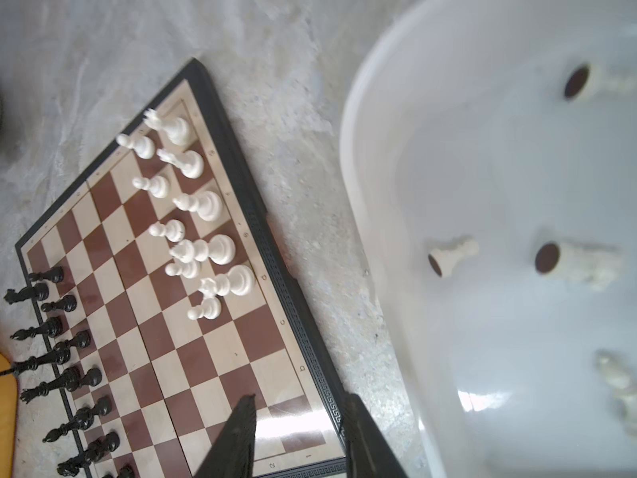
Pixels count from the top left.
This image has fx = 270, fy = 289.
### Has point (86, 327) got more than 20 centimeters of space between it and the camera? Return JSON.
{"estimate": true}

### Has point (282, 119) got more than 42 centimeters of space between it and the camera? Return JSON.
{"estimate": false}

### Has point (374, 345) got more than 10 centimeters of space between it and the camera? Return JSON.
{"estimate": true}

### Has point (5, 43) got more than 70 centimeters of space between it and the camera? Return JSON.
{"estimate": false}

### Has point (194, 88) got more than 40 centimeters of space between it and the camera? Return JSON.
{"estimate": false}

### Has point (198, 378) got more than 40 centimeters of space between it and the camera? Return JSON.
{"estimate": false}

